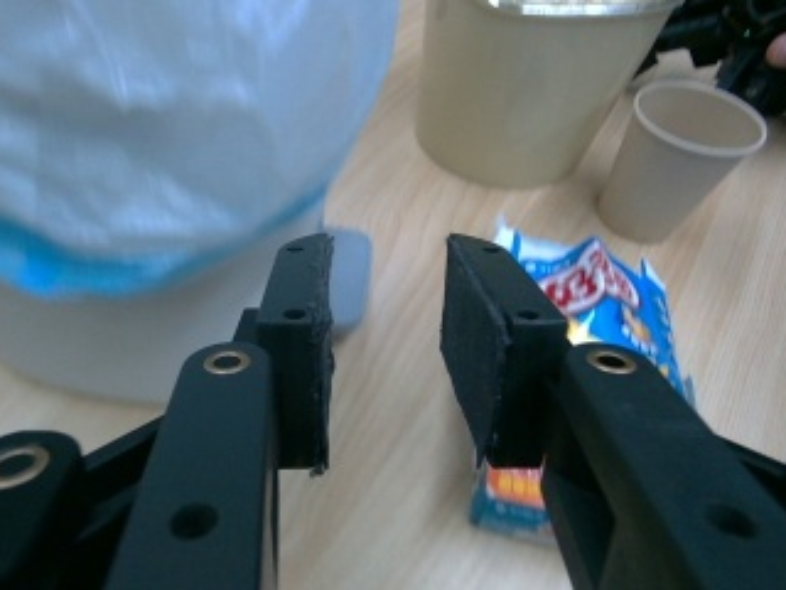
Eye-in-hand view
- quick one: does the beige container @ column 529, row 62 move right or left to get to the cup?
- right
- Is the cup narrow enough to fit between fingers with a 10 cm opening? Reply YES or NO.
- YES
